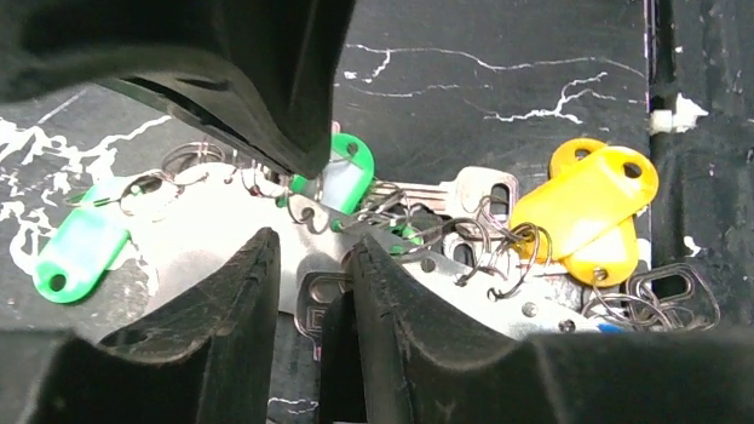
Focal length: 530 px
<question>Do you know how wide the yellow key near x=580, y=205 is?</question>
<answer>2.2 cm</answer>
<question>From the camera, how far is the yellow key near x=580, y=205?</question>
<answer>15.8 cm</answer>
